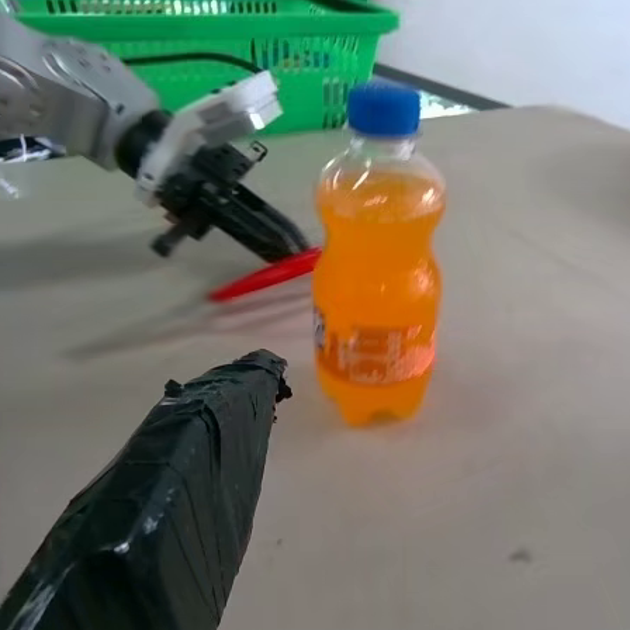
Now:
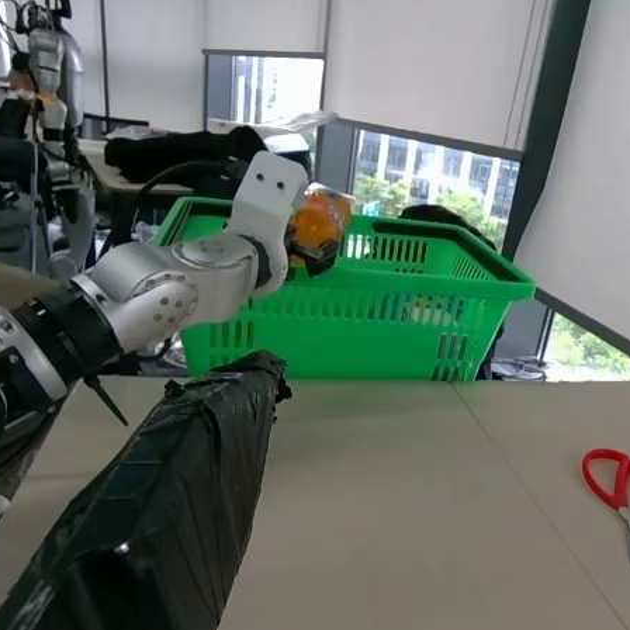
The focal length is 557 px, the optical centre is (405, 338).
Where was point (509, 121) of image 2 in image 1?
out of view
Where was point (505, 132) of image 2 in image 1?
out of view
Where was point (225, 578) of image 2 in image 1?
on the gripper
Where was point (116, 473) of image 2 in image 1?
on the gripper
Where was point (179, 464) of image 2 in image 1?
on the gripper
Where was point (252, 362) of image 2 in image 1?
on the gripper
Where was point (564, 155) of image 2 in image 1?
out of view
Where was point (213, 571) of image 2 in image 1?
on the gripper
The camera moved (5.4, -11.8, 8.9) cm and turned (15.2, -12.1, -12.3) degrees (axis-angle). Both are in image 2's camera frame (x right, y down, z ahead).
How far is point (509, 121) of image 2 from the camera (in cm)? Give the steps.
In image 1: out of view, so can't triangulate
Estimated depth ≈ 125.7 cm
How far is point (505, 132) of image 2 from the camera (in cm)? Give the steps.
In image 1: out of view, so can't triangulate
Estimated depth ≈ 127.7 cm
